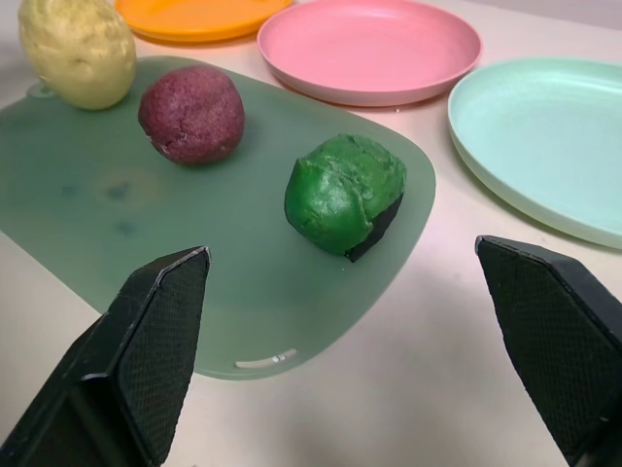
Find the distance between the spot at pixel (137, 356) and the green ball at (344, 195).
12.3 cm
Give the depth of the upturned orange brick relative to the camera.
Upturned orange brick not found
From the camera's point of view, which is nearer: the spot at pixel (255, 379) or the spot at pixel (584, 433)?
The spot at pixel (584, 433)
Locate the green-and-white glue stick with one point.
Not in this picture
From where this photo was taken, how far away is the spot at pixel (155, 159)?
25.7 cm
